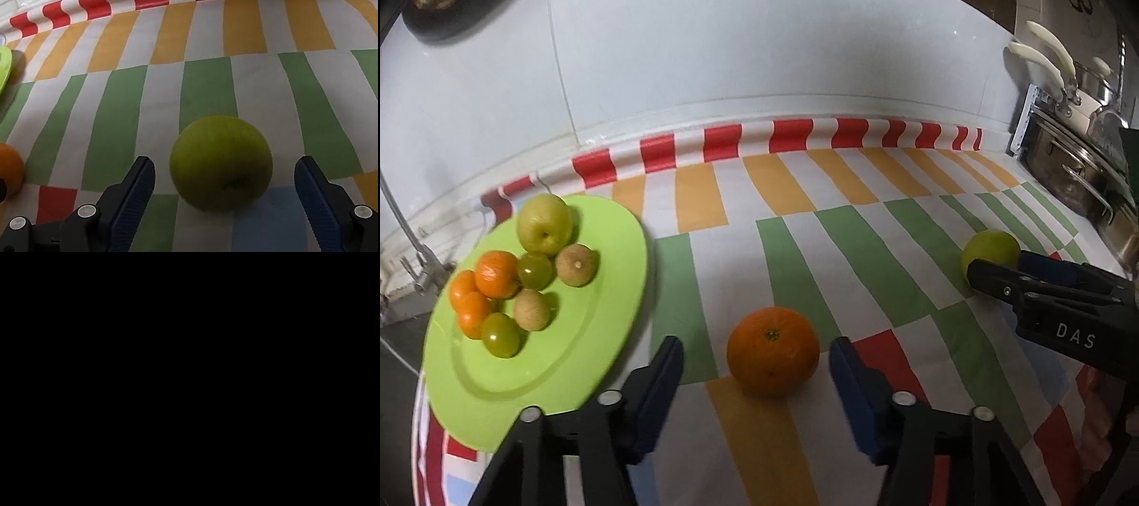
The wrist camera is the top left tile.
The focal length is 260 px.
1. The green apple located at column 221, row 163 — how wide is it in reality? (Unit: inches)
1.9 inches
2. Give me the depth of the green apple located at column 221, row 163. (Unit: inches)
4.1 inches
